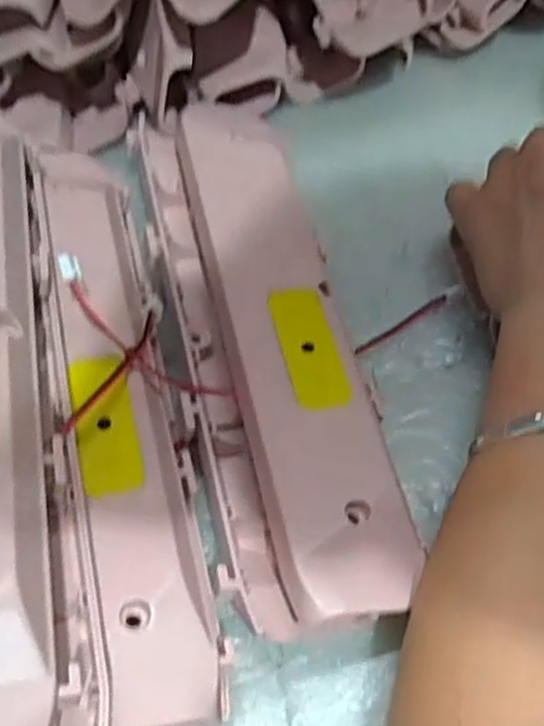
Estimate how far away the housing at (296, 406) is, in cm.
33.8
